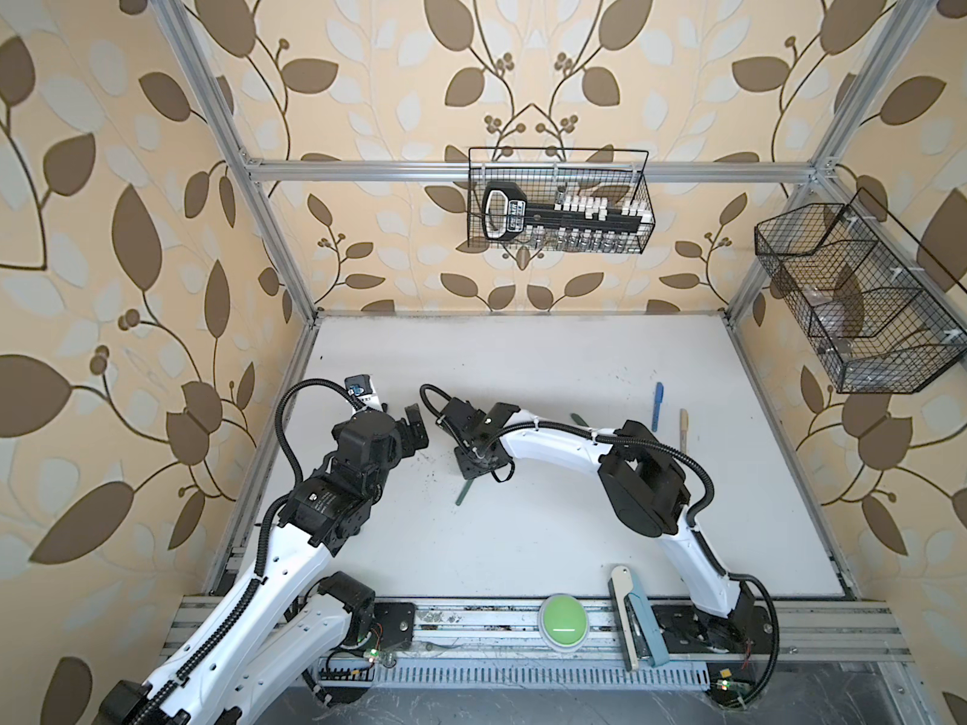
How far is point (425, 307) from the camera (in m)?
1.249
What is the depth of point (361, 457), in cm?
53.9
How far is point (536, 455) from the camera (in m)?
0.626
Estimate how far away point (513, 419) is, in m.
0.691
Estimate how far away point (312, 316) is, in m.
1.248
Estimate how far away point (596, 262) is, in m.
1.128
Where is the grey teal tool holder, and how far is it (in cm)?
(640, 637), 72.0 cm
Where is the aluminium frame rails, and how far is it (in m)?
(455, 631), 0.763 m
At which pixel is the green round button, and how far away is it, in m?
(564, 624), 0.732 m
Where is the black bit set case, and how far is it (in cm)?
(568, 222), 84.6 cm
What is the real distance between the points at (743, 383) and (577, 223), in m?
0.598
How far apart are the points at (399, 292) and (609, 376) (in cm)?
59.4
